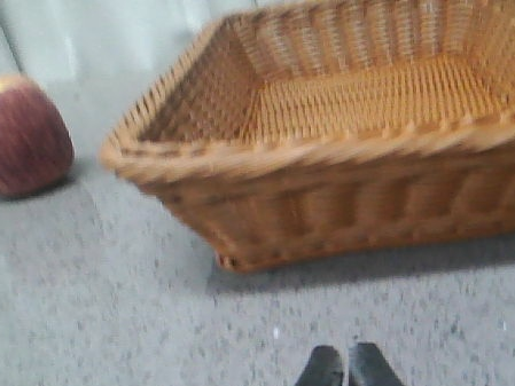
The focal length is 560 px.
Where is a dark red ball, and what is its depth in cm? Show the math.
Location: (17, 135)
Edges: (23, 76), (23, 196)
Span in pixels = 196 - 76 = 120 px
Real span ~ 7.5 cm
Depth = focal length * real span / span in pixels = 560 * 7.5 / 120 = 35.0 cm
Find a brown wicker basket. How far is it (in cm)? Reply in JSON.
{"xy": [408, 172], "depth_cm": 21.1}
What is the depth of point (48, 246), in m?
0.307
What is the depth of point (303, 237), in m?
0.245
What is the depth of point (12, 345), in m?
0.236
